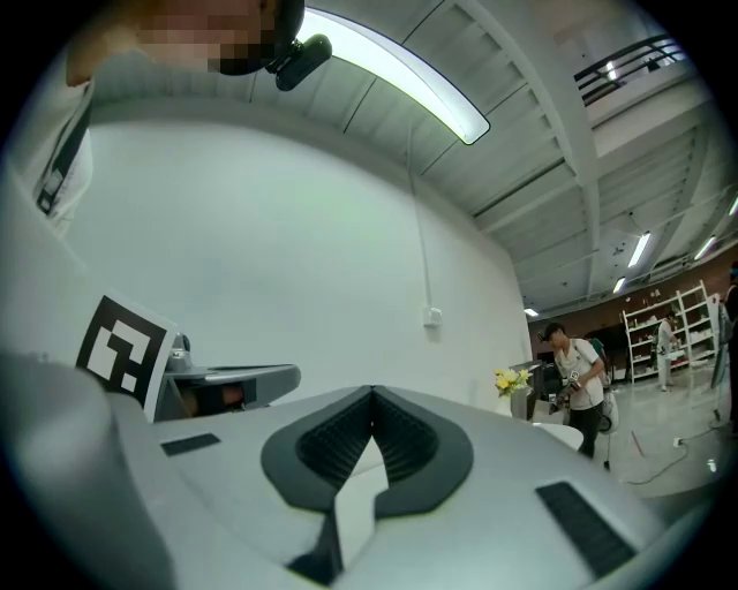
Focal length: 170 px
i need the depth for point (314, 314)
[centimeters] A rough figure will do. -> About 54 cm.
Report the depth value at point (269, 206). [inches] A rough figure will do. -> About 22 in.
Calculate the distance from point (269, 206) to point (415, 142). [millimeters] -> About 1178 mm.
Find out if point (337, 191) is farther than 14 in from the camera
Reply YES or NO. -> YES.
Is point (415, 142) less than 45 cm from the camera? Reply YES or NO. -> NO.
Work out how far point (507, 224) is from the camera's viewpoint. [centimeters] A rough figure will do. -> About 171 cm.
